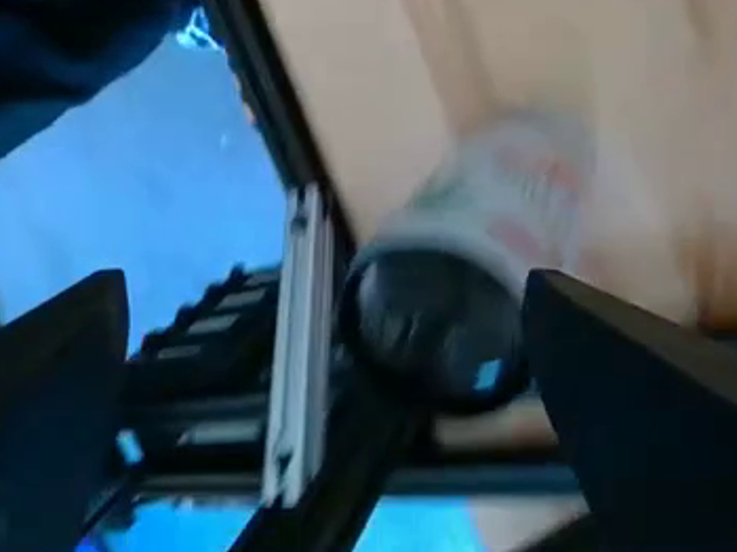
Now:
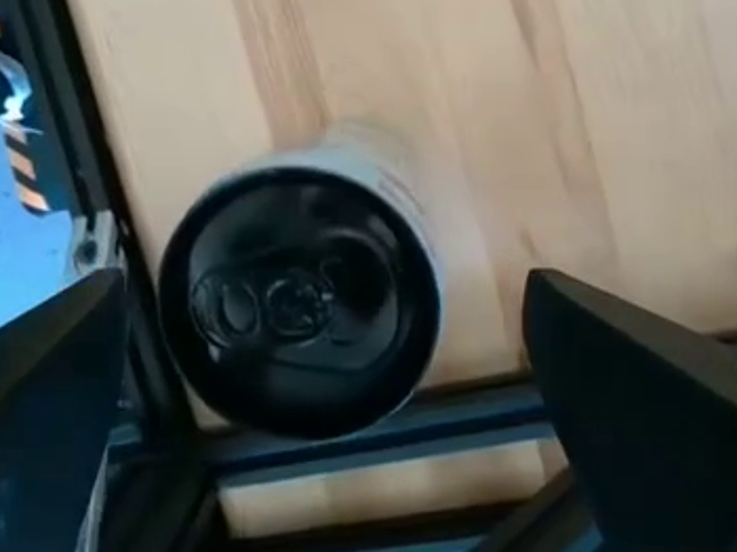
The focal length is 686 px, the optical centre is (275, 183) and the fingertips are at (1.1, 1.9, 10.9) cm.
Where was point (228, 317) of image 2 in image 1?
[386, 331]
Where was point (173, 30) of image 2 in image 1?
[354, 29]
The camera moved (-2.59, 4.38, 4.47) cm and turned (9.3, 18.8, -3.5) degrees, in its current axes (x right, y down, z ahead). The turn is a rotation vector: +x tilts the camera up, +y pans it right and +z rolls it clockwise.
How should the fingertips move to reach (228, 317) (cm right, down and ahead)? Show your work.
In image 1: (386, 331)
Lens distortion: small
With the camera's turn undone = (386, 331) rotated by (-9.3, -18.8, 3.5) degrees = (145, 454)
Parallax in y = 454 - 317 = 137 px
Pixels from centre = 454 - 183 = 271 px
Depth = (focal length × move down - pixels from centre × move ahead) / parallax = (686 × 4.38 - 271 × 4.47) / 137 = (3004.68 - 1211.37) / 137 = 1793.31 / 137 = 13.1 cm
Right of the camera = (x - centre x) × depth / focal length = (228 - 275) × 13.1 / 686 = -0.9 cm
Down from the camera = (y - centre y) × depth / focal length = (317 - 183) × 13.1 / 686 = 2.6 cm
Offset = (right, down, depth) - fingertips = (-0.9, 2.6, 13.1) - (1.1, 1.9, 10.9) = (-2.0, 0.7, 2.2) cm
Between the fingers? no
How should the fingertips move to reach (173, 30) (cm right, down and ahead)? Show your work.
In image 1: (354, 29)
Lens distortion: small
With the camera's turn undone = (354, 29) rotated by (-9.3, -18.8, 3.5) degrees = (133, 140)
Parallax in y = 140 - 30 = 110 px
Pixels from centre = 140 - 183 = -43 px
Depth = (focal length × move down - pixels from centre × move ahead) / parallax = (686 × 4.38 - (-43) × 4.47) / 110 = (3004.68 - (-192.21)) / 110 = 3196.89 / 110 = 29.1 cm
Right of the camera = (x - centre x) × depth / focal length = (173 - 275) × 29.1 / 686 = -4.3 cm
Down from the camera = (y - centre y) × depth / focal length = (30 - 183) × 29.1 / 686 = -6.5 cm
Offset = (right, down, depth) - fingertips = (-4.3, -6.5, 29.1) - (1.1, 1.9, 10.9) = (-5.4, -8.4, 18.2) cm
Between the fingers? no
